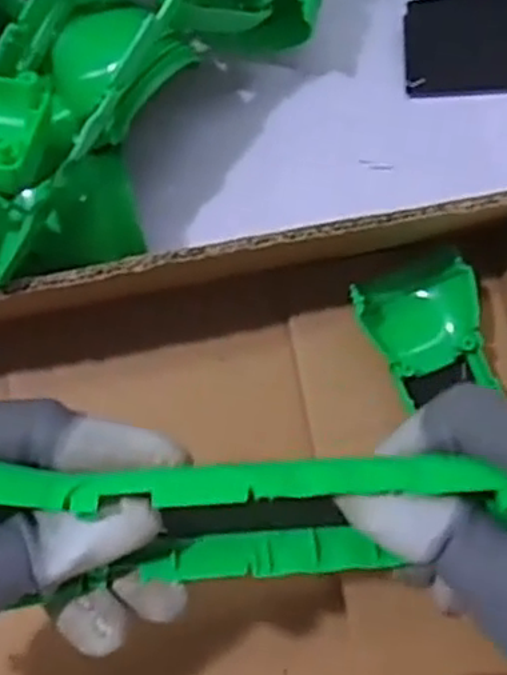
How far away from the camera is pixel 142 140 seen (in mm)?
332

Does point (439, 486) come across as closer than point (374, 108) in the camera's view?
Yes

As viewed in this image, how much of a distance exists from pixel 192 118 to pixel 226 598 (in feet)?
0.66

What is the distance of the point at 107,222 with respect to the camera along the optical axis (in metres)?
0.31

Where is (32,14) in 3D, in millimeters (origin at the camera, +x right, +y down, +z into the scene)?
(-71, -105, 281)

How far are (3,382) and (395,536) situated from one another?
0.20 metres

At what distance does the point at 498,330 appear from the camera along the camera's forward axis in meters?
0.37

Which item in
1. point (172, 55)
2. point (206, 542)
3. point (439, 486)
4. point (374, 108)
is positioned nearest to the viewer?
point (439, 486)

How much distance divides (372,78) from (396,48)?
15 millimetres

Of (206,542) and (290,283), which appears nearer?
(206,542)

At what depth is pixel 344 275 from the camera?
0.36m

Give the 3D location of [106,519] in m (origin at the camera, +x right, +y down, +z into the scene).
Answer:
(-0.040, 0.050, 0.231)

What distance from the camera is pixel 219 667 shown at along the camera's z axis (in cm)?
36.2

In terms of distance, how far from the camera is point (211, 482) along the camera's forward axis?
229mm

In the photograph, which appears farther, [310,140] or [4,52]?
[310,140]

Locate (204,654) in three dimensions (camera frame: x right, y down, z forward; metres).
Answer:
(-0.021, 0.136, 0.362)

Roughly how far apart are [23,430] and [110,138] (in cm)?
11.6

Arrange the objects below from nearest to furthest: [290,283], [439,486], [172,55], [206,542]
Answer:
1. [439,486]
2. [206,542]
3. [172,55]
4. [290,283]

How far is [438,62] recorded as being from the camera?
0.33 metres

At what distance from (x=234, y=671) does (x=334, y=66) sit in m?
0.26

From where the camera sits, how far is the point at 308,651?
0.36 m

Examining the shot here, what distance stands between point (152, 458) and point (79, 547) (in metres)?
0.03

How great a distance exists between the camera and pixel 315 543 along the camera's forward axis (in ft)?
0.84
